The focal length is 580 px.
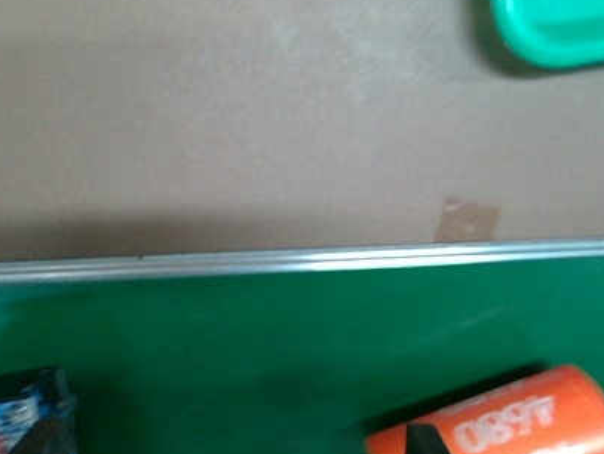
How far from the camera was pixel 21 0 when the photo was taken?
9.85 inches

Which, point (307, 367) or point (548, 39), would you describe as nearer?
point (307, 367)

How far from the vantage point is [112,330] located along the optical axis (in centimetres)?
20.8

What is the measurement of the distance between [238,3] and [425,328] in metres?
0.164

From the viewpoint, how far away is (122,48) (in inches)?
10.15

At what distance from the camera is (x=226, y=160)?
27.1cm

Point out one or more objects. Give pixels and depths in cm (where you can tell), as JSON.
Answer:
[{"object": "orange cylinder", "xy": [514, 453], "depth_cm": 19.8}, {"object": "green-capped button", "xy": [2, 444]}]

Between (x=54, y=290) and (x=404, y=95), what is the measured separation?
0.579ft

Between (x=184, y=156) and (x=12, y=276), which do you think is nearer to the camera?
(x=12, y=276)

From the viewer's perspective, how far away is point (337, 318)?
8.50 inches

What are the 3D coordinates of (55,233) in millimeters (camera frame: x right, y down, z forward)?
(-117, 3, 268)

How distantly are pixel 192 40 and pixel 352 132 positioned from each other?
0.085 metres

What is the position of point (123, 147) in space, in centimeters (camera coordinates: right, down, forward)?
(-8.3, -3.7, 26.5)

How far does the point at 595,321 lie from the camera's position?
0.226 meters

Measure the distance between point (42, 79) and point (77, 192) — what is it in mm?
53

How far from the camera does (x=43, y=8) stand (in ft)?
0.826

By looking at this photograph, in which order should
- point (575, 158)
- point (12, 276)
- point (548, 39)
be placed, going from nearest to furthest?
point (12, 276)
point (548, 39)
point (575, 158)

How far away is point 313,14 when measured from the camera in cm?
26.4
